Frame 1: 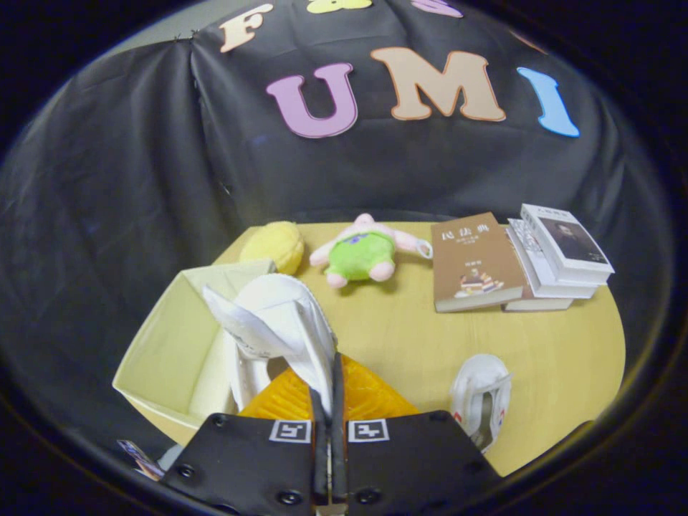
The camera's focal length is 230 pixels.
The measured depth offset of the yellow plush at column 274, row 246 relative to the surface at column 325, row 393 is 17 inches.
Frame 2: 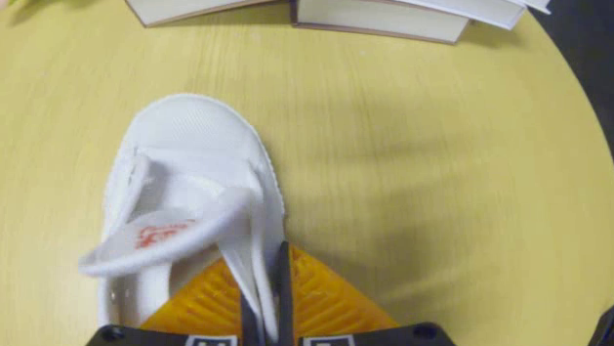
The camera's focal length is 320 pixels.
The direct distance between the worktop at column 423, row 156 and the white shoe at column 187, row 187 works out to 6 inches.
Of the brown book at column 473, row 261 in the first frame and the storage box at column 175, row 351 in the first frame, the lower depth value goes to the storage box.
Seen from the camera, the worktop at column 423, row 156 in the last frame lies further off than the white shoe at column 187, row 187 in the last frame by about 2 inches.
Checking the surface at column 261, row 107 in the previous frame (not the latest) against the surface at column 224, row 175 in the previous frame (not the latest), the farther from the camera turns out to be the surface at column 224, row 175 in the previous frame (not the latest).
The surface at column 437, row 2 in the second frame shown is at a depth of 9 inches.
